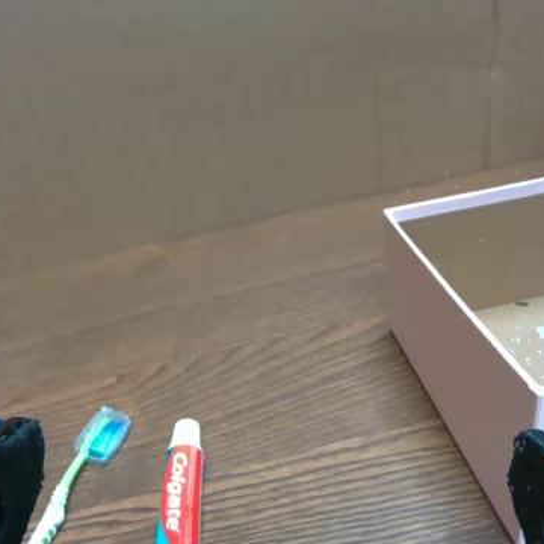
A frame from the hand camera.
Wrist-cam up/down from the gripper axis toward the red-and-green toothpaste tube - Down.
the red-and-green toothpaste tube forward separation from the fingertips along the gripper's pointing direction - 10 cm.
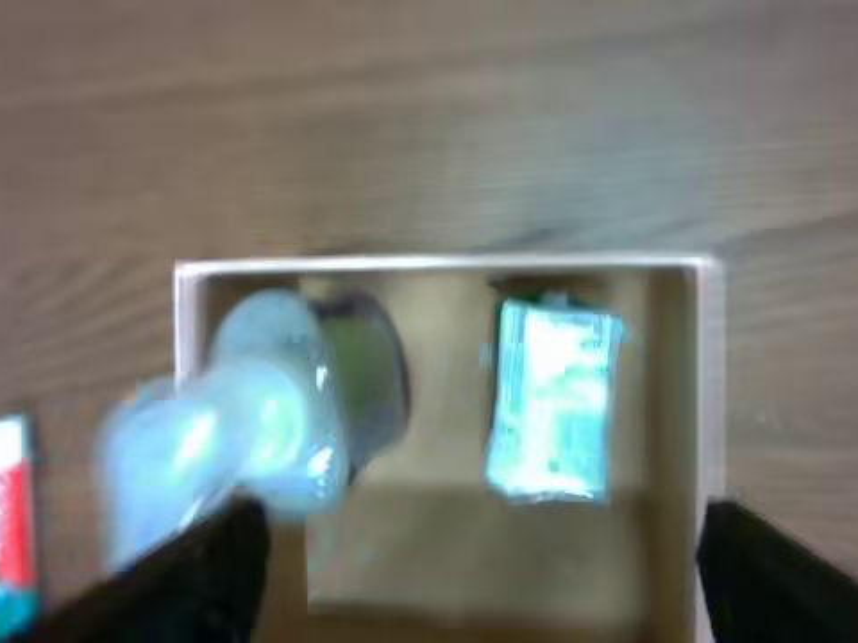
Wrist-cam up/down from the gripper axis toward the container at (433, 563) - Down.
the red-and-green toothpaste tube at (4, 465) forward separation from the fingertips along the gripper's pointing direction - 18 cm.
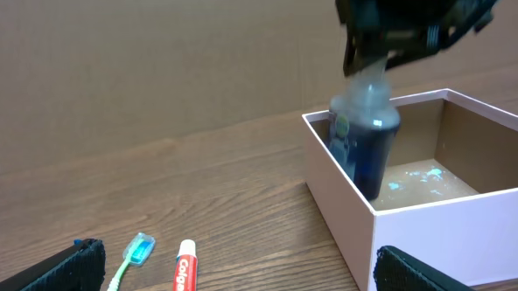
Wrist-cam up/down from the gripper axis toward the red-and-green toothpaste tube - Down.
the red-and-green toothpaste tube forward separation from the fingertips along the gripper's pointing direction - 11 cm.
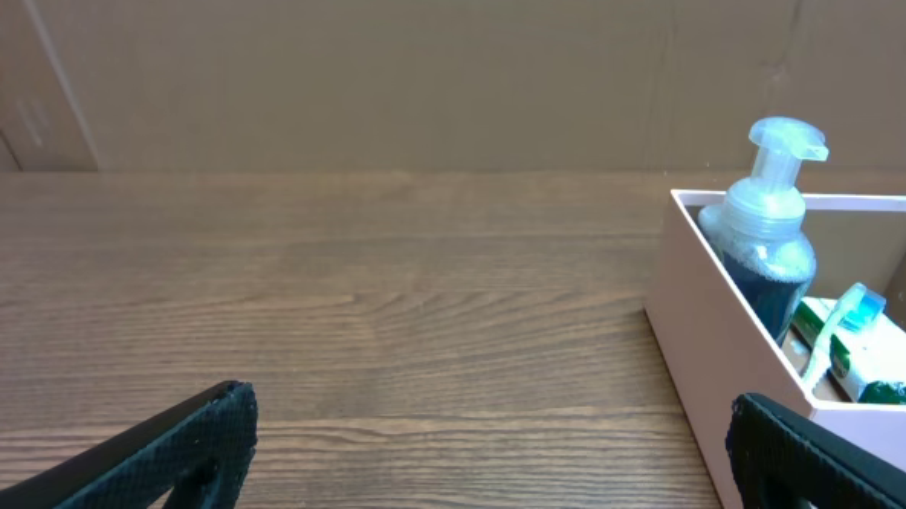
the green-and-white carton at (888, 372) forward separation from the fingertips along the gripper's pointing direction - 16 cm.
